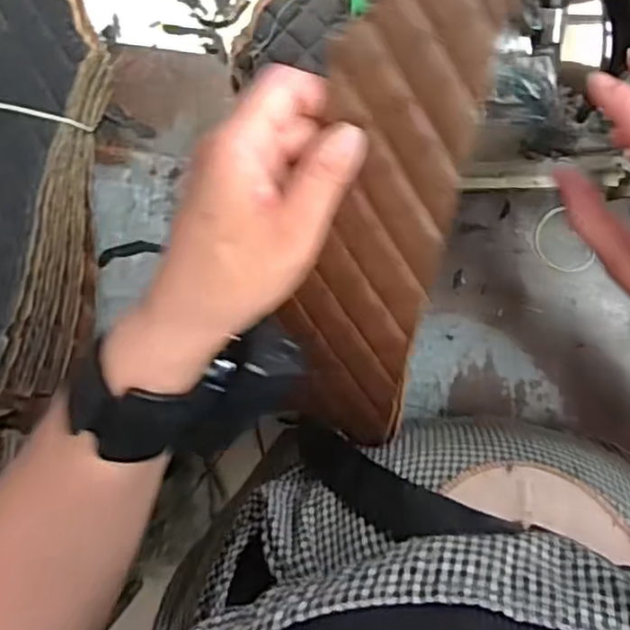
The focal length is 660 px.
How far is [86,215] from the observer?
46.9 centimetres

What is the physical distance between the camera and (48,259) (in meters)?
0.437

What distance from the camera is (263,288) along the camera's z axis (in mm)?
264

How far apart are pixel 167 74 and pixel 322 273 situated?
25.7 centimetres

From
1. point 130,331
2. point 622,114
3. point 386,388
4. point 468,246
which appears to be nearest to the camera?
point 622,114

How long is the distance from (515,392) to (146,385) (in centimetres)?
28.6

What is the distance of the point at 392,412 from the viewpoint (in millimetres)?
358

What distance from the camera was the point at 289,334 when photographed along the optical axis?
343mm

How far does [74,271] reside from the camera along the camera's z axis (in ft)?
1.520

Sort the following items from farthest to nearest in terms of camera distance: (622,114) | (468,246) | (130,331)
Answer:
(468,246) > (130,331) > (622,114)

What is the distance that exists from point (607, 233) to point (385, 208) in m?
0.103

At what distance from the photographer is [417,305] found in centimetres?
31.4

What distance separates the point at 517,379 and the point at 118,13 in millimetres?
400

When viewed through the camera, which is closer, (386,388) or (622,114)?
(622,114)

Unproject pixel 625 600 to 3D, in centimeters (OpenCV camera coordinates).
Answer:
(10.4, 9.1, 22.9)

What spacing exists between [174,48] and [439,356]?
30.1cm

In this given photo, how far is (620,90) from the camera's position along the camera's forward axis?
0.243 metres

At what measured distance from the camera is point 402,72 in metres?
0.259

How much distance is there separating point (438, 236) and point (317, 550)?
0.533ft

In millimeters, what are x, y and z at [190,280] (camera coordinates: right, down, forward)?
(-46, -16, 261)

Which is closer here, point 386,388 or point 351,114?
point 351,114

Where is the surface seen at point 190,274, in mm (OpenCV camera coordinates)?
(-46, -19, 261)
